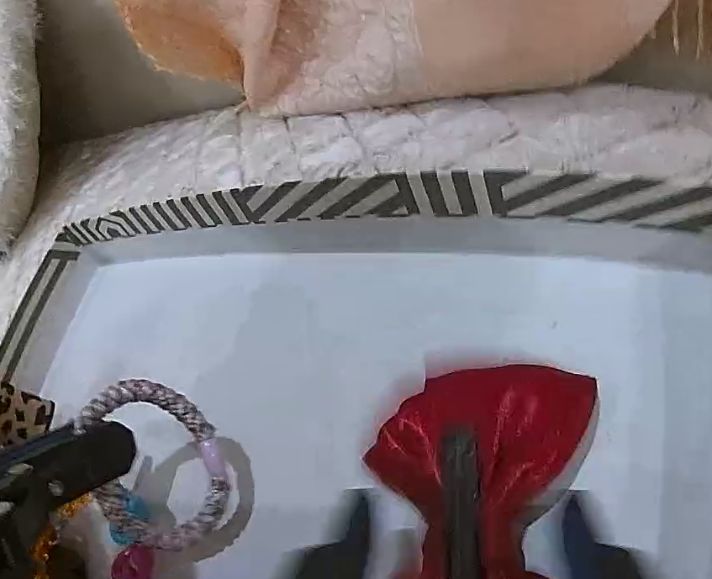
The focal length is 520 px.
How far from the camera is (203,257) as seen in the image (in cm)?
24.3

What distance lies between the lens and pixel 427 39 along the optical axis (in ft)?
0.740

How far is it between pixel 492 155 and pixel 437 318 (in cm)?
8.6

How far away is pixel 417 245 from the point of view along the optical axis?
0.186m

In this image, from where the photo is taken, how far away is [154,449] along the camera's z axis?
18.9cm

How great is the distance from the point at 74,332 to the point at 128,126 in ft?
0.946

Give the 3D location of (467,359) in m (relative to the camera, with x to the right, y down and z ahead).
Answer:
(0.034, 0.021, 0.156)

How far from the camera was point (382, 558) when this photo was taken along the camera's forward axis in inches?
5.17

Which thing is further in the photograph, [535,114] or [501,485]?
[535,114]

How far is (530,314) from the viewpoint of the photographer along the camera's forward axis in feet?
0.513

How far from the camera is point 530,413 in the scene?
12.5cm

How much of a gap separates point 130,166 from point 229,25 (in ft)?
0.509

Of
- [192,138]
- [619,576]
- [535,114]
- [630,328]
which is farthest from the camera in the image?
[192,138]

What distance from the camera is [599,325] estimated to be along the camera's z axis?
14.5 cm

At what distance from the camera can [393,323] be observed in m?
0.175

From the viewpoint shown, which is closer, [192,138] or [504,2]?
[504,2]

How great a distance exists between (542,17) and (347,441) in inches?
7.20

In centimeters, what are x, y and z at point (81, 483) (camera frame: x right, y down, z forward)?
(-8.8, 5.5, 13.7)

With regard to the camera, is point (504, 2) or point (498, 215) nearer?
point (498, 215)

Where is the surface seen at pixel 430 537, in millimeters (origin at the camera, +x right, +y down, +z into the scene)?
(17, 61, 117)

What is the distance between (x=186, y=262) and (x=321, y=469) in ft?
0.447

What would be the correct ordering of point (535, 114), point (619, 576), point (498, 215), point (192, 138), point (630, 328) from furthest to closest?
point (192, 138) → point (535, 114) → point (498, 215) → point (630, 328) → point (619, 576)
